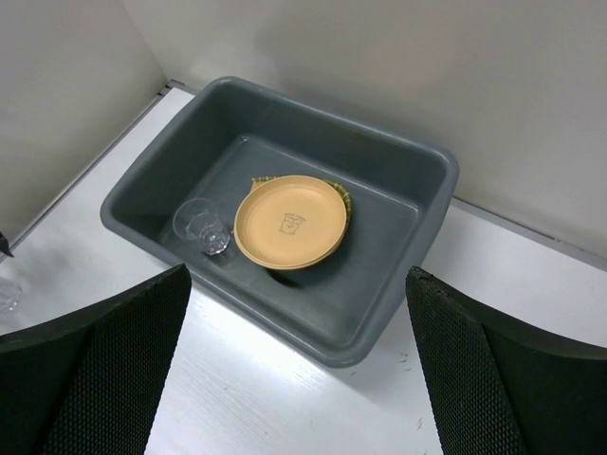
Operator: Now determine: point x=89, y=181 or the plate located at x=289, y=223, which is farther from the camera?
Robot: point x=89, y=181
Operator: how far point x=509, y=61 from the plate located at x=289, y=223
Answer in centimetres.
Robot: 41.3 centimetres
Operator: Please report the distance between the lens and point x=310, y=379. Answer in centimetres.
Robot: 59.6 centimetres
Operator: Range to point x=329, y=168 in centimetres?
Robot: 76.0 centimetres
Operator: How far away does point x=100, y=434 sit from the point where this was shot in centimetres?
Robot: 8.6 centimetres
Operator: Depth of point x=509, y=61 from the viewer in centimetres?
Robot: 44.5 centimetres
